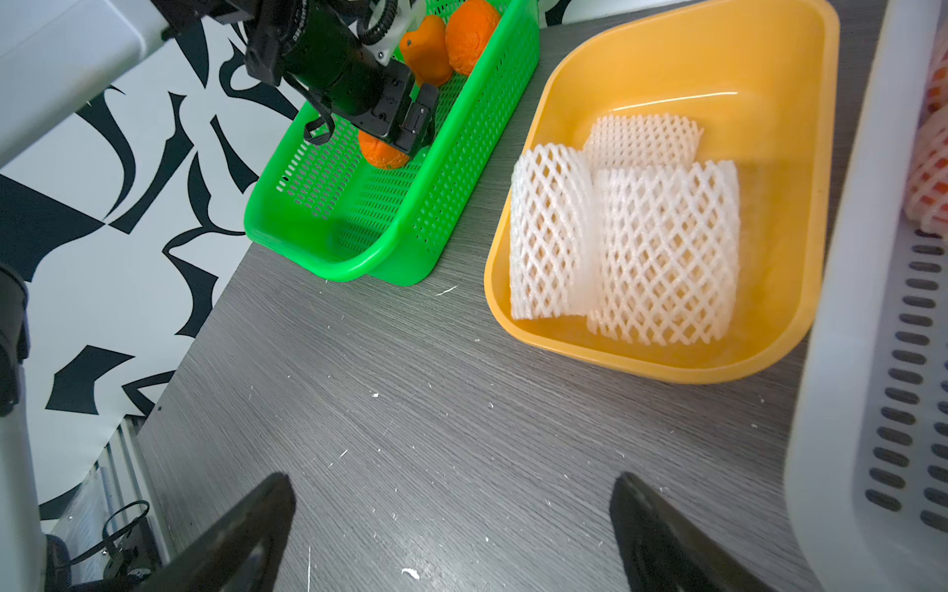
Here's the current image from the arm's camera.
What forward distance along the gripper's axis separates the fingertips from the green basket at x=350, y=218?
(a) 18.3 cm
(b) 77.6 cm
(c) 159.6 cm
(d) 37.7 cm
(d)

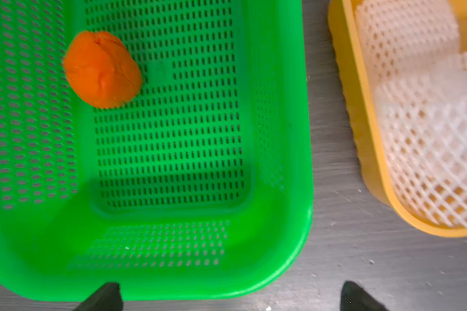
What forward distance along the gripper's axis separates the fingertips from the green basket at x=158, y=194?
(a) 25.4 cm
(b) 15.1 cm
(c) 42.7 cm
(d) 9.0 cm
(b)

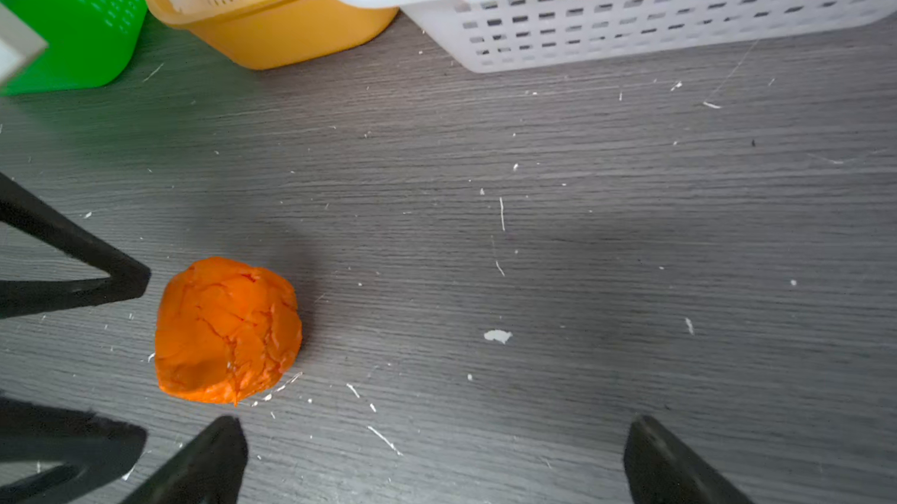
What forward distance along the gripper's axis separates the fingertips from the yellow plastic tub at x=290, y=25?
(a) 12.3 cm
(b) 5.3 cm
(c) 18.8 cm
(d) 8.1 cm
(c)

